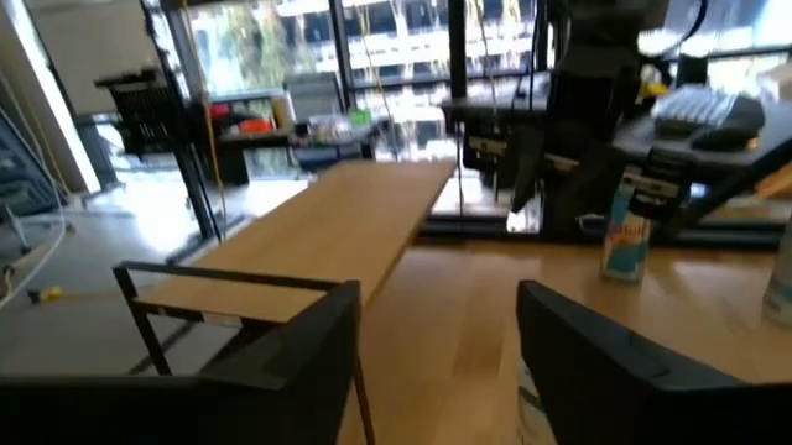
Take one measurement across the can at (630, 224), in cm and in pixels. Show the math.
True size ≈ 4.9 cm
Endpoints: (608, 220), (650, 228)
Apparent size = √((650 - 608)² + (228 - 220)²) = 43 px
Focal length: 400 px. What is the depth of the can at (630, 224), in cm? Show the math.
Distance = focal length · true size / apparent size = 400 · 4.9 / 43 = 45.6 cm
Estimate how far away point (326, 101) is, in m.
3.11
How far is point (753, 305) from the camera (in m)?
0.45
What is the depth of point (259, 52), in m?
3.14
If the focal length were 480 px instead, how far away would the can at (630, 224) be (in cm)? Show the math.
Distance = focal length · true size / apparent size = 480 · 4.9 / 43 = 54.7 cm
